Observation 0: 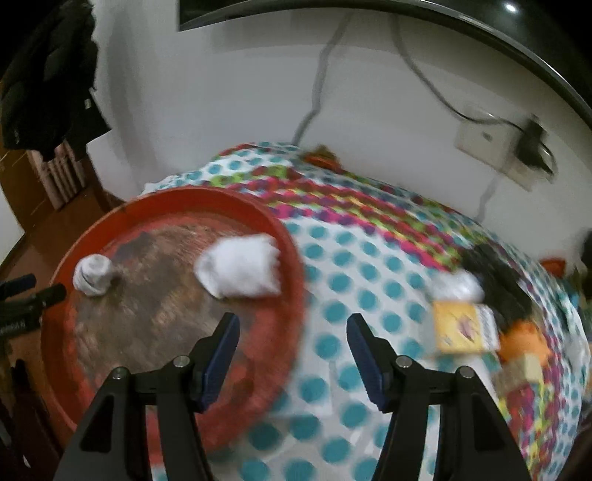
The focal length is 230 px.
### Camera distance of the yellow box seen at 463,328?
16.2 centimeters

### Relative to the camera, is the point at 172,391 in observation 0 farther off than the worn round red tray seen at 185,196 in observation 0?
nope

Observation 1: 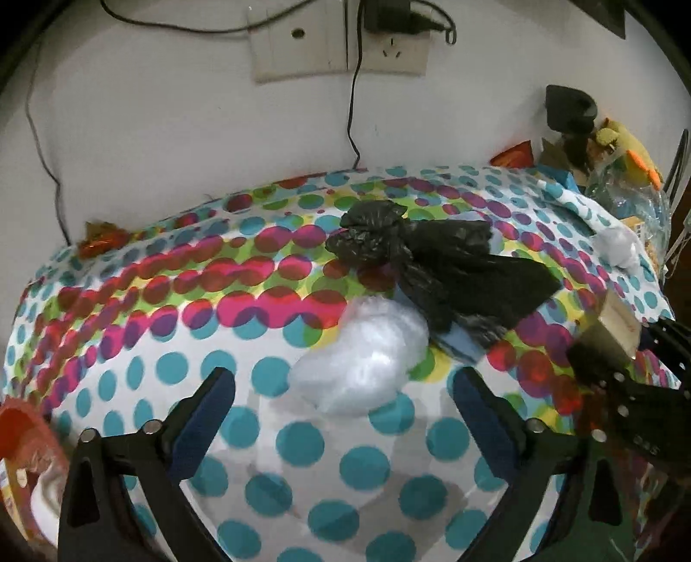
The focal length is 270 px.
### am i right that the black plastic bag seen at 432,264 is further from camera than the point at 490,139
nope

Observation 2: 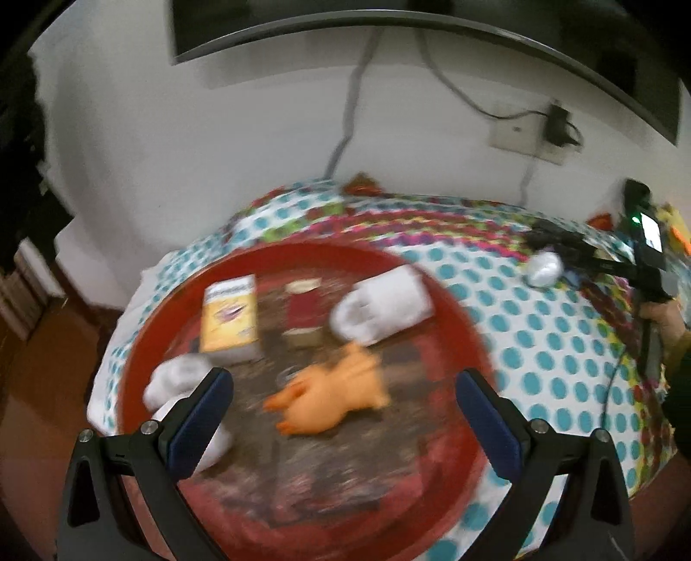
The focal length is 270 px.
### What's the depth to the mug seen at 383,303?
21.9 centimeters

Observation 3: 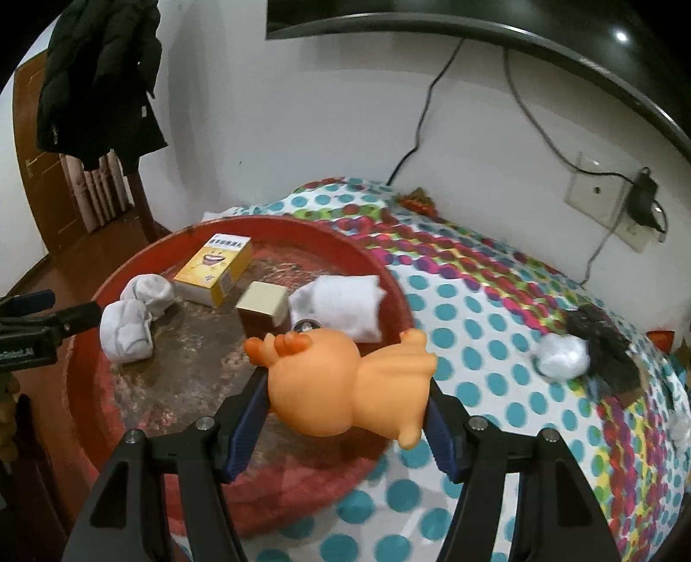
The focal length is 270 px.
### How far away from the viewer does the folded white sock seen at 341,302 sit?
19.7 centimeters

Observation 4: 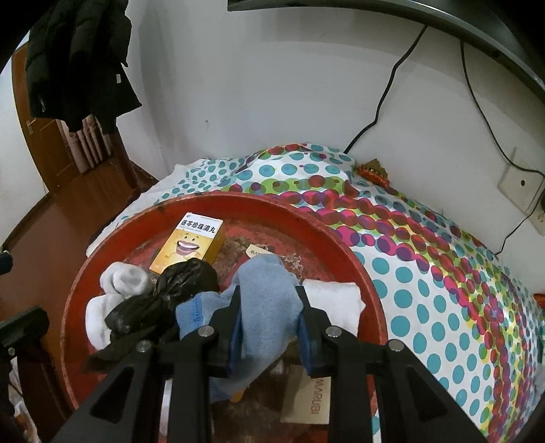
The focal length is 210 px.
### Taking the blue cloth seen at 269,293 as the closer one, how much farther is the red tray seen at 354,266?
9.2 centimeters

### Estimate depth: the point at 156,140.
88.5 centimeters

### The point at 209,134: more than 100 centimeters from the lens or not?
nope

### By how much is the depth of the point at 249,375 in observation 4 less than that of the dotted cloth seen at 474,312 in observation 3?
17.7 centimeters

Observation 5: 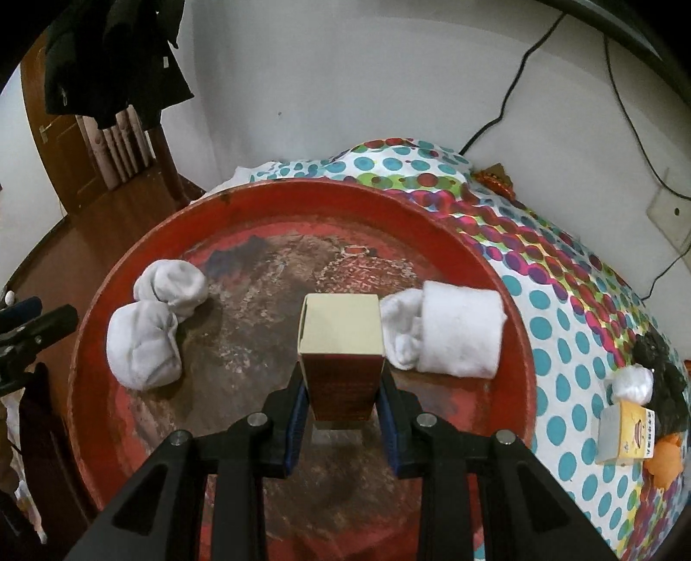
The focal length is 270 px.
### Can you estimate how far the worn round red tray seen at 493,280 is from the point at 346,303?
12.6 centimeters

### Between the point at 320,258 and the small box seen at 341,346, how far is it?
14.7 centimeters

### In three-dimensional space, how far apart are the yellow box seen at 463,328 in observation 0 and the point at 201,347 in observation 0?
21.6 centimeters

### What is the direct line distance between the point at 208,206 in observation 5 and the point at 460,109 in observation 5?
35.9 centimeters

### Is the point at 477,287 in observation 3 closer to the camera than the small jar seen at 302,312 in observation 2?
nope

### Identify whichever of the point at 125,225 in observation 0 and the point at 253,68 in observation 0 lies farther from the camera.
the point at 253,68 in observation 0

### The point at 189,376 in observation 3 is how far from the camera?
19.1 centimeters

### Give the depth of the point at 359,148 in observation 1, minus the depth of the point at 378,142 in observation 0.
-8.1 centimeters

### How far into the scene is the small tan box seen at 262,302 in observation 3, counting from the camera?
17.0 centimeters

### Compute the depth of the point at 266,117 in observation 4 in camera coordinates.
43.3 centimeters

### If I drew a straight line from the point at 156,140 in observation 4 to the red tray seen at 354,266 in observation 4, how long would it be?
108.9 centimeters

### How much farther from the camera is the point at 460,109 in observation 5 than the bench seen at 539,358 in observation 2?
6.9 centimeters

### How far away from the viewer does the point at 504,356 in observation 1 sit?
14.4 centimeters

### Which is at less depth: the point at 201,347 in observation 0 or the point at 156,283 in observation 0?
the point at 201,347 in observation 0

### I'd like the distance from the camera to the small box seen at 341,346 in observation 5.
8.7 centimeters

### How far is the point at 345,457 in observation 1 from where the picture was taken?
11.5 centimeters

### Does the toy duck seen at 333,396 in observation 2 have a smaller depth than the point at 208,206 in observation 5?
yep

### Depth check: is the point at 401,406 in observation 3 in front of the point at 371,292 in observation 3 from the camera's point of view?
yep

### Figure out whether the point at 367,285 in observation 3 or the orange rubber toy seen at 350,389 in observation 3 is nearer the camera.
the orange rubber toy seen at 350,389 in observation 3

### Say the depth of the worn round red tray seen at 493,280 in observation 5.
16.5 centimeters

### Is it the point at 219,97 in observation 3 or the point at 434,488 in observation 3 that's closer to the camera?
the point at 434,488 in observation 3

